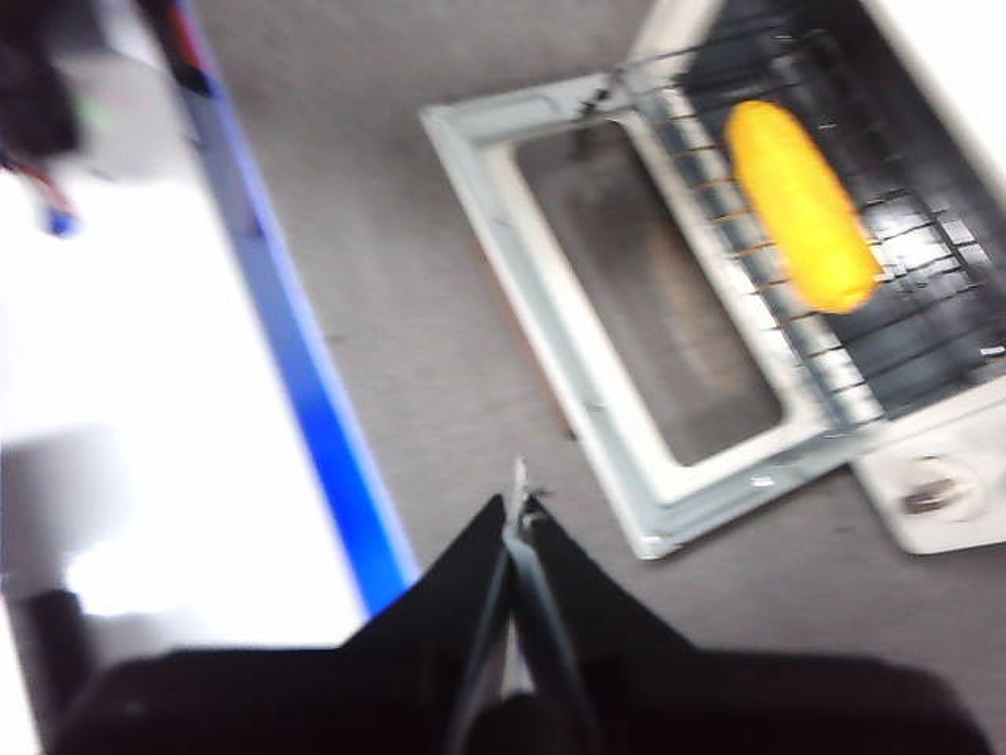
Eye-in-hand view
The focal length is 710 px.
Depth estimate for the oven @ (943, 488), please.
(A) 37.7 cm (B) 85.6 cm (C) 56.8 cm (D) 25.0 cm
A
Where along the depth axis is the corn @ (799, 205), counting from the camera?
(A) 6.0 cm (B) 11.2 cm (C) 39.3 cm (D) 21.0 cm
C
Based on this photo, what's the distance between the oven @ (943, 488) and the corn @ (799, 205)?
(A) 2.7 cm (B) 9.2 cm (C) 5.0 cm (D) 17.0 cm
D
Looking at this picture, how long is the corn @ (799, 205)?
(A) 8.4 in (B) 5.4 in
B
